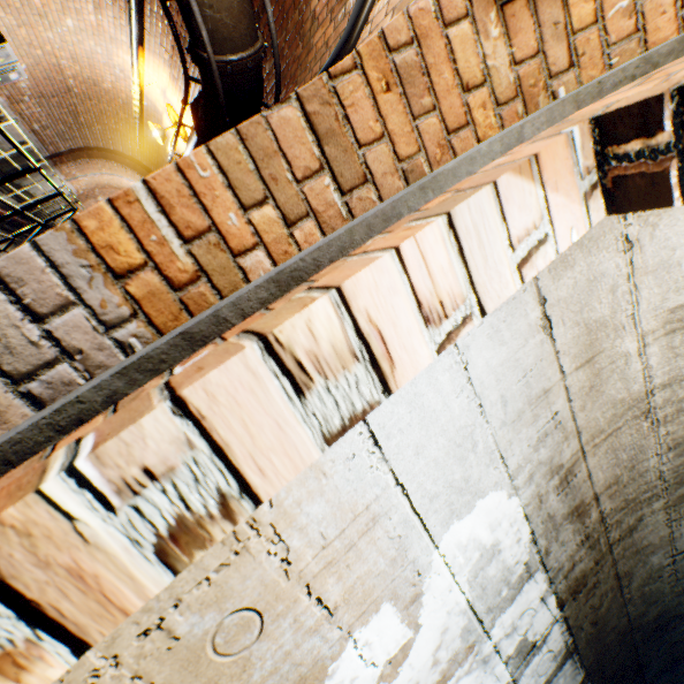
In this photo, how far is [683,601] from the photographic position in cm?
190

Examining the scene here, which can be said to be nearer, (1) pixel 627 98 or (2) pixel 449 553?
(1) pixel 627 98

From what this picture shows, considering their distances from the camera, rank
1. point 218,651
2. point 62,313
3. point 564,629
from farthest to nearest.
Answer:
point 564,629 > point 218,651 > point 62,313

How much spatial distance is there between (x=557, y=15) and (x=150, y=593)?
152cm

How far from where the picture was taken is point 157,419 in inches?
15.2

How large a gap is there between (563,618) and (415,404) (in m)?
1.35

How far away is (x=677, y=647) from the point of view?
2.06 meters

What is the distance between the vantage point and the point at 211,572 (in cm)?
76

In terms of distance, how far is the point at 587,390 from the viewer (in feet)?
4.21

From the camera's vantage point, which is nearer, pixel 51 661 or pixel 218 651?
pixel 51 661

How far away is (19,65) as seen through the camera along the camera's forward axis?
22.6ft

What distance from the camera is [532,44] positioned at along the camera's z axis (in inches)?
39.8

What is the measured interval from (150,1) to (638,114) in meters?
7.26

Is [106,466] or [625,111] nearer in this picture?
[106,466]

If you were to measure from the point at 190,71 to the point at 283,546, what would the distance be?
23.1 feet

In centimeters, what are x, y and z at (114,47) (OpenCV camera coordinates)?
(-417, -538, 680)

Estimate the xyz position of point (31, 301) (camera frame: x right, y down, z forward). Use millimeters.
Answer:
(-550, -72, 654)

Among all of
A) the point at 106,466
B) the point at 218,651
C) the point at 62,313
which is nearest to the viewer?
the point at 106,466

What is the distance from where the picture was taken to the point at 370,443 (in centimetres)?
91

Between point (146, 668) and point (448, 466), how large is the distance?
0.82 meters

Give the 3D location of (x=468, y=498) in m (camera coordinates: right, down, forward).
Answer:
(0.38, 0.48, 1.12)

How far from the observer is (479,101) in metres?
1.02

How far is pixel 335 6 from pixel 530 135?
2504 mm
